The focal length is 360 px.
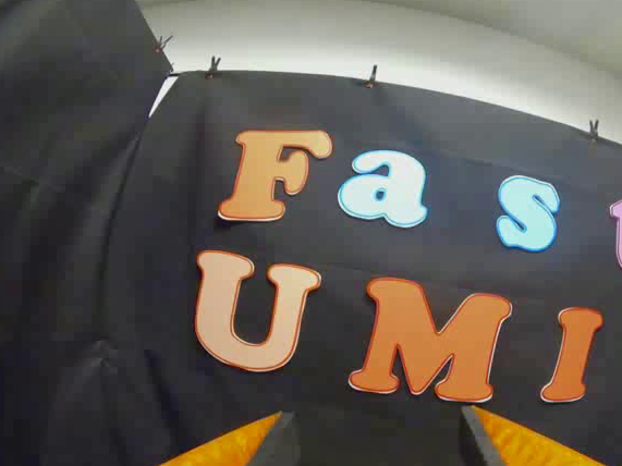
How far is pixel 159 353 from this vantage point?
0.799 metres

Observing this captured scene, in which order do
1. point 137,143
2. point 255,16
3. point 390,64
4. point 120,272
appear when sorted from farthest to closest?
1. point 255,16
2. point 390,64
3. point 137,143
4. point 120,272

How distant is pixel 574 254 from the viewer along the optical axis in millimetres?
716

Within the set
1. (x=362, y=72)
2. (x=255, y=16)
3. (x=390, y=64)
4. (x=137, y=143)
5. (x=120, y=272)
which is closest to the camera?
(x=120, y=272)

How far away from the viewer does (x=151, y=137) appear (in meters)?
1.011

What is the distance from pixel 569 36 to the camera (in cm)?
171.5

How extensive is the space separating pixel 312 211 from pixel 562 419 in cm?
90.4

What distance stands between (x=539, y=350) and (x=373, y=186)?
629 mm

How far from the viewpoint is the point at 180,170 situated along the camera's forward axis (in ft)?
3.188

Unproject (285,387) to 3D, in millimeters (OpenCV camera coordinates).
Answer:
(-69, 398, 730)

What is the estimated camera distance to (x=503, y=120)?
92.2cm

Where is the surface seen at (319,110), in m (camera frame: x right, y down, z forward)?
(0.015, -0.429, 1.017)

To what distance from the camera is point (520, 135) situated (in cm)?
89.0

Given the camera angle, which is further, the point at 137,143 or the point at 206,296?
the point at 137,143

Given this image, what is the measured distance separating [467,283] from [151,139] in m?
1.035

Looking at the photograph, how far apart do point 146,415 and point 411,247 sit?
2.804 ft

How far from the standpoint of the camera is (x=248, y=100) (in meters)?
1.075

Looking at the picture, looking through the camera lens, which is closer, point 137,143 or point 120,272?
point 120,272

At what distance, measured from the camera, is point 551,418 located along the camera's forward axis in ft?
1.960

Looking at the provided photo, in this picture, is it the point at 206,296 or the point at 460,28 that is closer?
the point at 206,296

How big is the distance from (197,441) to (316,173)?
87.3 cm

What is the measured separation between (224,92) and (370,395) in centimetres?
114.9

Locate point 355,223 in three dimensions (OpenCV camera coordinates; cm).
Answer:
(10.7, -2.6, 83.5)
